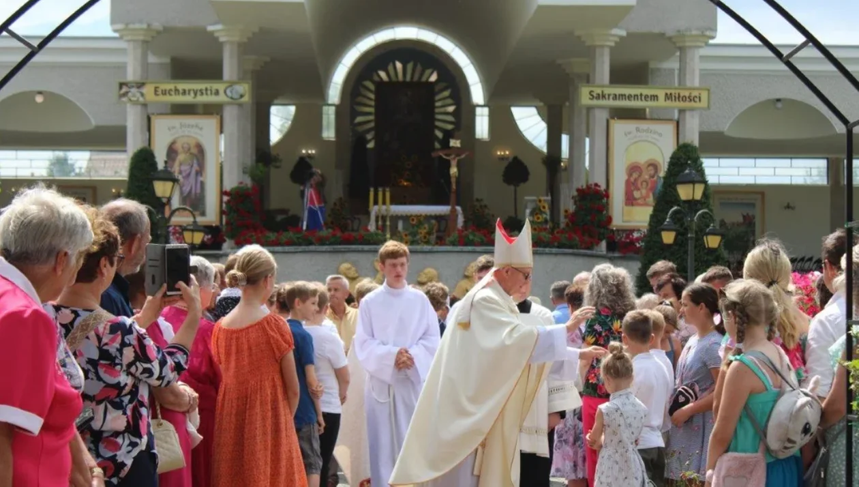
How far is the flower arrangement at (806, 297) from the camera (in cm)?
892.2
